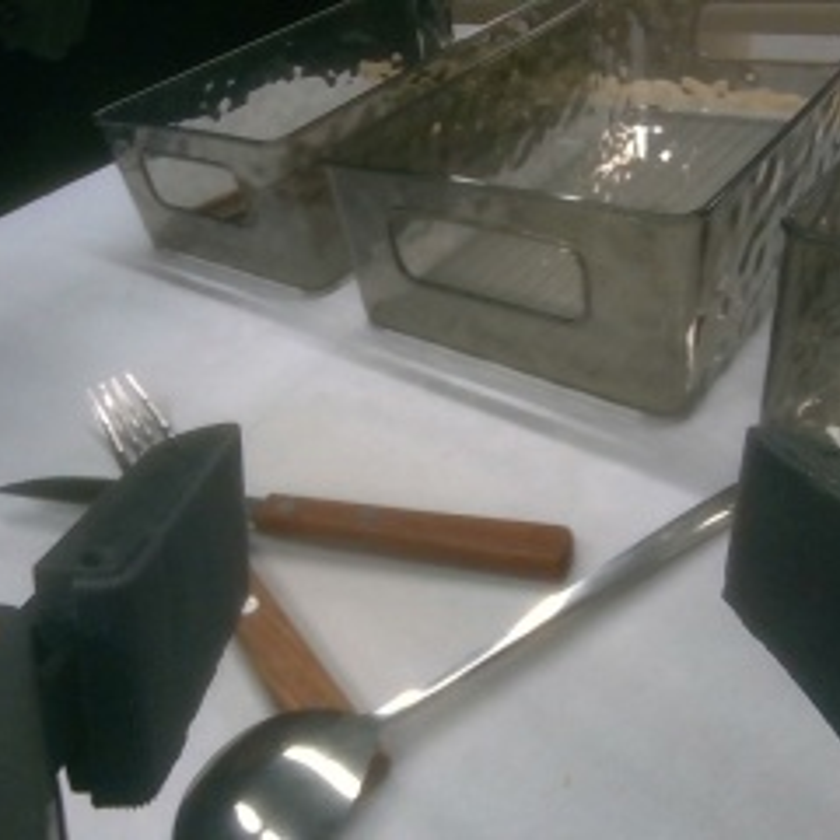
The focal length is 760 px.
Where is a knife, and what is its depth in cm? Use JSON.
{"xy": [509, 547], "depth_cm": 21.6}
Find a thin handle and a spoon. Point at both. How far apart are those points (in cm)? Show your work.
Thin handle: at (292, 673), depth ≈ 19.8 cm
Spoon: at (281, 782), depth ≈ 17.5 cm
Offset across the image ≈ 1.8 cm
Depth offset = 19.8 - 17.5 = 2.3 cm
Total distance = √(offset across the image² + depth offset²) = √(1.8² + 2.3²) = 2.9 cm
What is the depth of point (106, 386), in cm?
33.8
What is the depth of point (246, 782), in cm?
17.6
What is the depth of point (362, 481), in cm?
26.5
